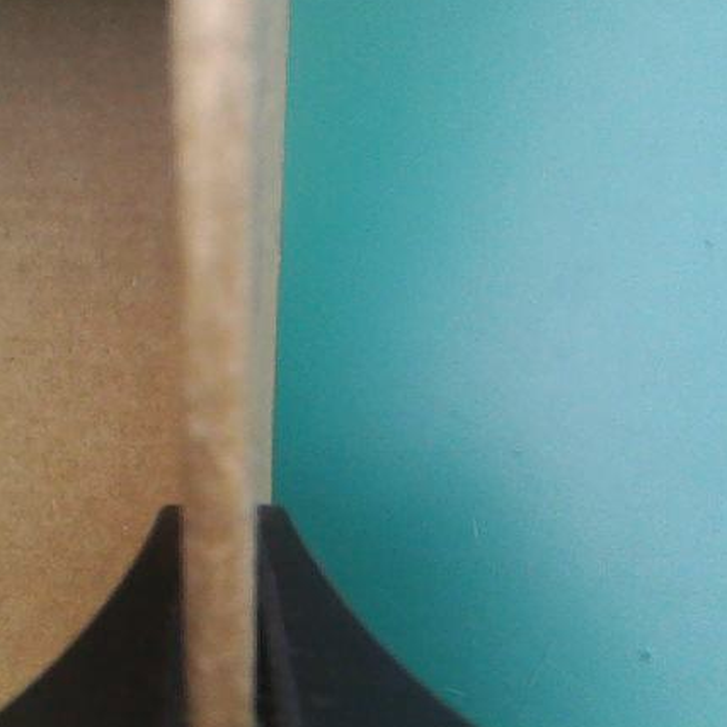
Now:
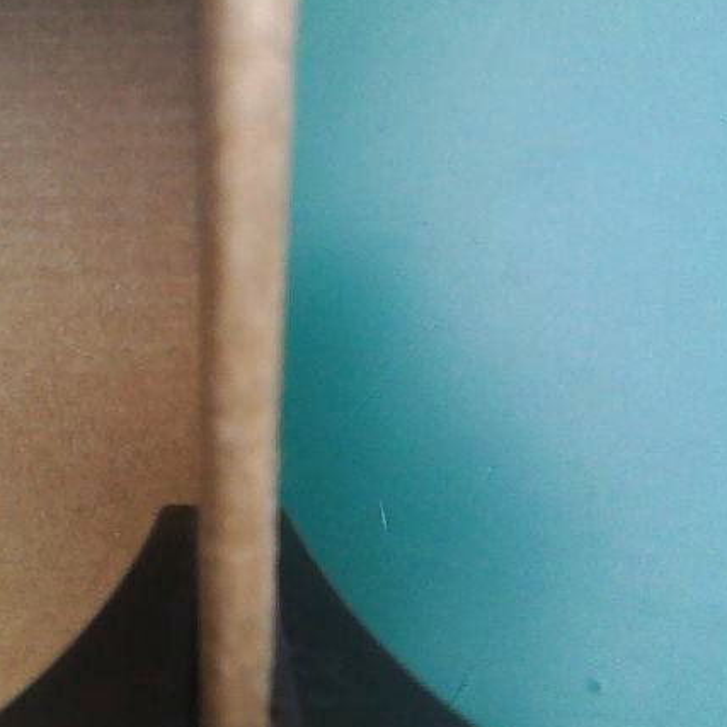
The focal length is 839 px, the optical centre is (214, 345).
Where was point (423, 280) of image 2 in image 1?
[471, 346]
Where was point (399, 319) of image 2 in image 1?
[456, 374]
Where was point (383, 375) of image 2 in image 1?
[446, 414]
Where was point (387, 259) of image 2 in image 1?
[445, 333]
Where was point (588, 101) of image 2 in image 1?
[581, 223]
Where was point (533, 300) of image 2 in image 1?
[552, 357]
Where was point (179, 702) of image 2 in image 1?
on the gripper
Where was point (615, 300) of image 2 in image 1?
[610, 355]
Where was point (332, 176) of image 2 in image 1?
[403, 279]
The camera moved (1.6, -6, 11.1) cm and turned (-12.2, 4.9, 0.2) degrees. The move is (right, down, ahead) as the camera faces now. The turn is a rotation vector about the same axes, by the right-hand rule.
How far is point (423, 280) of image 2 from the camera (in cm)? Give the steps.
Match in image 1: (471, 346)
Lens distortion: small
Without the rotation = (471, 346) rotated by (12.2, -4.9, -0.2) degrees = (399, 166)
Parallax in y = 166 − 280 = -114 px
Pixels from centre = 166 − 345 = -179 px
Depth = (focal length × move down − pixels from centre × move ahead) ÷ parallax = (839 × (-6) − (-179) × 11.1) ÷ (-114) = (-5034 − (-1986.9)) ÷ (-114) = -3047.1 ÷ (-114) = 26.7 cm
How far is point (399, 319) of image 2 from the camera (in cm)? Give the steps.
Match in image 1: (456, 374)
Lens distortion: small
Without the rotation = (456, 374) rotated by (12.2, -4.9, -0.2) degrees = (383, 194)
Parallax in y = 194 − 319 = -125 px
Pixels from centre = 194 − 345 = -151 px
Depth = (focal length × move down − pixels from centre × move ahead) ÷ parallax = (839 × (-6) − (-151) × 11.1) ÷ (-125) = (-5034 − (-1676.1)) ÷ (-125) = -3357.9 ÷ (-125) = 26.9 cm
